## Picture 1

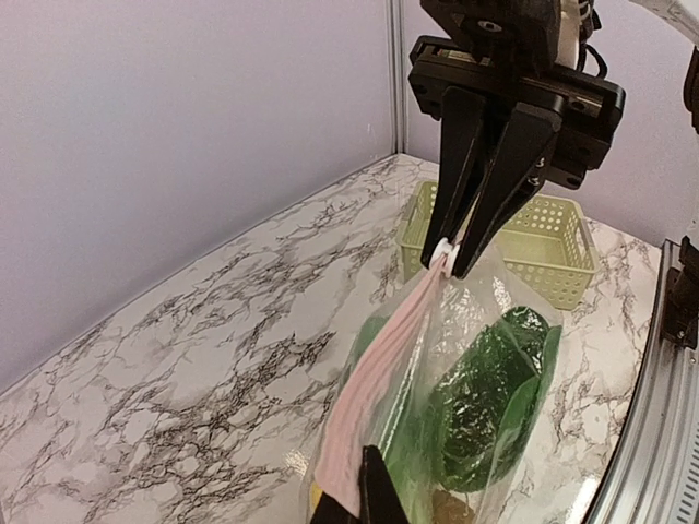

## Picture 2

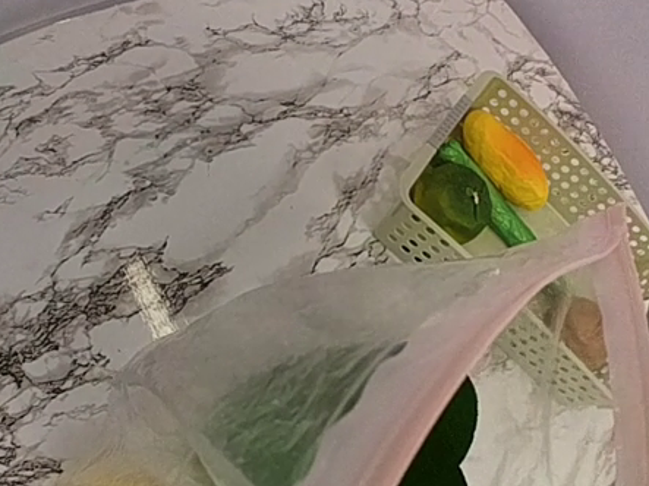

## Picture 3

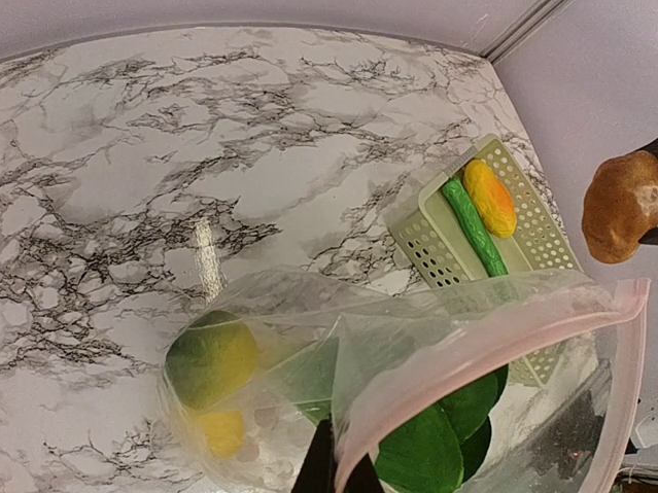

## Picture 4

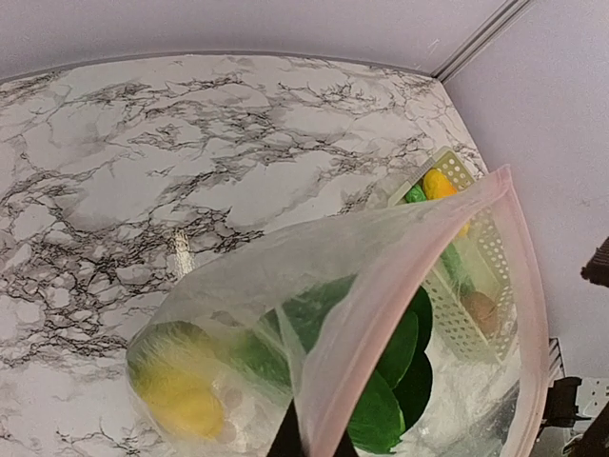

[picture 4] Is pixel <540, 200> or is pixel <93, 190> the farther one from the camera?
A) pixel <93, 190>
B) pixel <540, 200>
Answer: B
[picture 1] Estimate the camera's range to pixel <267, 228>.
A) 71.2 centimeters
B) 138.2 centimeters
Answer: A
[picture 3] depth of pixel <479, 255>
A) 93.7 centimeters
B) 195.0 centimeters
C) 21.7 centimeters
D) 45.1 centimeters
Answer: D
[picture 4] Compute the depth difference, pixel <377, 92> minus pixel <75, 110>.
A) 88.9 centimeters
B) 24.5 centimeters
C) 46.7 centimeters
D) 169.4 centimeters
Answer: B
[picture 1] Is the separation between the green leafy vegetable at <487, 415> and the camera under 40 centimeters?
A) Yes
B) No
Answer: A
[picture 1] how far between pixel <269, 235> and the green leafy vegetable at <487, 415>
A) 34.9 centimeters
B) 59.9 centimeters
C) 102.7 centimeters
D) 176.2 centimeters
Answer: B
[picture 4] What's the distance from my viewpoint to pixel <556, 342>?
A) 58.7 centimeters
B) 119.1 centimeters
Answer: A
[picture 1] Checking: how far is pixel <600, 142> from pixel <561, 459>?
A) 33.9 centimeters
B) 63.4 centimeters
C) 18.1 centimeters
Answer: A
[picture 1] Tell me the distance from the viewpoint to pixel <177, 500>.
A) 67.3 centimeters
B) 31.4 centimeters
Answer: B
